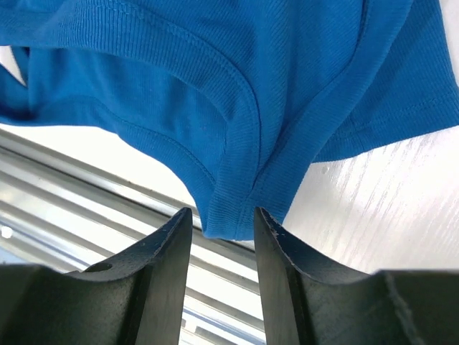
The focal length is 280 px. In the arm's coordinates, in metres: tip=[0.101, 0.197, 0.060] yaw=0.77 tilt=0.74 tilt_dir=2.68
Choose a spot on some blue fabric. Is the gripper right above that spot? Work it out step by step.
Blue fabric: at (241, 93)
Where the gripper would land: (228, 207)
Gap right in the image: about 0.005 m
Gap up in the image: about 0.062 m
Image right, in the arm's axes = (cos(yaw), sin(yaw)) = (cos(0.77), sin(0.77)) = (0.718, 0.696)
Image up, in the arm's axes = (-sin(yaw), cos(yaw)) = (-0.696, 0.718)
Move = gap right * image right + gap up * image up = 0.005 * (0.718, 0.696) + 0.062 * (-0.696, 0.718) = (-0.040, 0.048) m
Target = tip + move = (0.101, 0.197) + (-0.040, 0.048) = (0.061, 0.245) m
Distance to move = sqrt((-0.040)^2 + 0.048^2) = 0.062 m
Lined up (within 0.02 m)? 0.062 >= 0.02, so no
